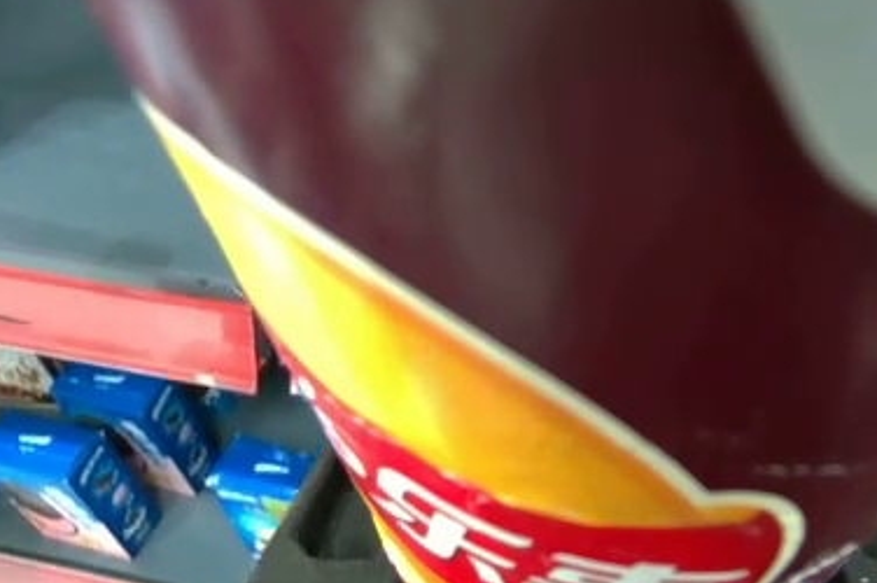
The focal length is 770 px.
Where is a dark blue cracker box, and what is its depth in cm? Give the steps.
Location: (45, 458)
Endpoints: (7, 411), (134, 551)
Apparent size = sqrt((134 - 7)^2 + (551 - 411)^2) = 189 px
Real size ≈ 15.9 cm
Distance from the camera = focal length * real size / apparent size = 770 * 15.9 / 189 = 64.8 cm
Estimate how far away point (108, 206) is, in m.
0.371
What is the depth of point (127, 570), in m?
0.682
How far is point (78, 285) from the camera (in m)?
0.344
